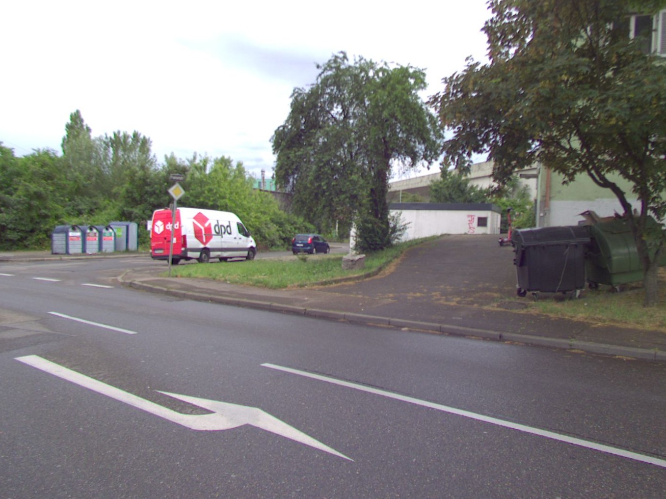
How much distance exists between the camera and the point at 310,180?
53.8ft

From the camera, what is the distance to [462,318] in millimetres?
8946

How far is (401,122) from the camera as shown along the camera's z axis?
15.9 metres

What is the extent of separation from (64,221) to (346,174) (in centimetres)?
2727

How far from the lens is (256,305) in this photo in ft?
36.7

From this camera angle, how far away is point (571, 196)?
1557 centimetres

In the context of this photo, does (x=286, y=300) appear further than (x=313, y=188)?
No

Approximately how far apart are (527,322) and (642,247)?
3.11 m

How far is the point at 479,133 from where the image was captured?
8.41m

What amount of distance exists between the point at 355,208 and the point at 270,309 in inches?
230

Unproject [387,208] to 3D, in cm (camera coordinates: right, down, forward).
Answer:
(205, -152, 1907)

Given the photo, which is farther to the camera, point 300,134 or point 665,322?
point 300,134

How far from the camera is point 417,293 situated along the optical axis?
462 inches

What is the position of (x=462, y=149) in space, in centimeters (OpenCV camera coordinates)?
(227, -170, 889)

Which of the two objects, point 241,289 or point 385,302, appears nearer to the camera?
point 385,302

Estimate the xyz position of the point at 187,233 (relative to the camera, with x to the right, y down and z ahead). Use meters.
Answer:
(-6.53, -0.69, 22.71)

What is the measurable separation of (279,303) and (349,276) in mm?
3073

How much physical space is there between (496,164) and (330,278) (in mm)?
5486

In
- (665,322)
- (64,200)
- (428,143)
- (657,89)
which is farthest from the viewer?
(64,200)

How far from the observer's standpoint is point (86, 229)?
30.2m

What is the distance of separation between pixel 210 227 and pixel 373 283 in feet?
43.9

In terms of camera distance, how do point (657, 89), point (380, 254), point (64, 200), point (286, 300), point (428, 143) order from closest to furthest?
point (657, 89) → point (286, 300) → point (428, 143) → point (380, 254) → point (64, 200)

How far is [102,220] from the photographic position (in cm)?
3767
